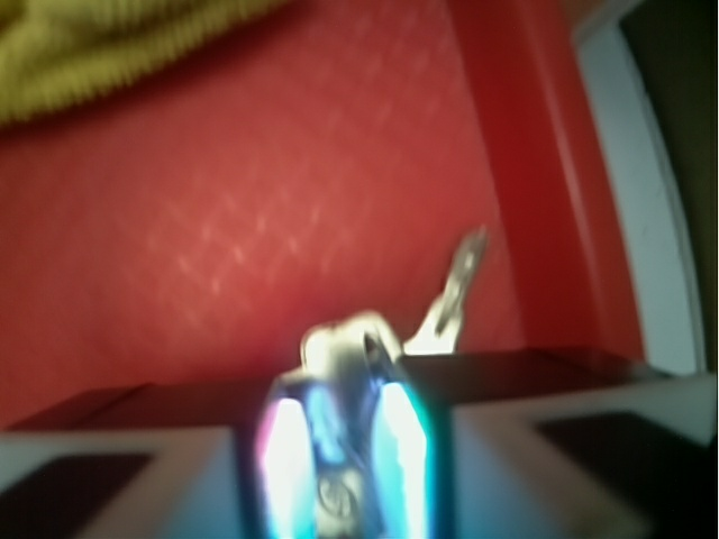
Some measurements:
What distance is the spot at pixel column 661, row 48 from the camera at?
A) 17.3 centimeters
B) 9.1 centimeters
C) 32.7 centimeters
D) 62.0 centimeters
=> B
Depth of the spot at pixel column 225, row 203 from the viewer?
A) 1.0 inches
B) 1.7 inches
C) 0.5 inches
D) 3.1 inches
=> D
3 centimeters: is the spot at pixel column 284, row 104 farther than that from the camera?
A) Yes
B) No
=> A
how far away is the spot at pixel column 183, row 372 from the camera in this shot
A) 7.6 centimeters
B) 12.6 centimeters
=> A
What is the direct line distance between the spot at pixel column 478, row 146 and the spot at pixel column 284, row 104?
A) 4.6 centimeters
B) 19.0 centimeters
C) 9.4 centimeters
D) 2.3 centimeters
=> A
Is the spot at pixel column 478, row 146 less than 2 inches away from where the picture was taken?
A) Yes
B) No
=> B
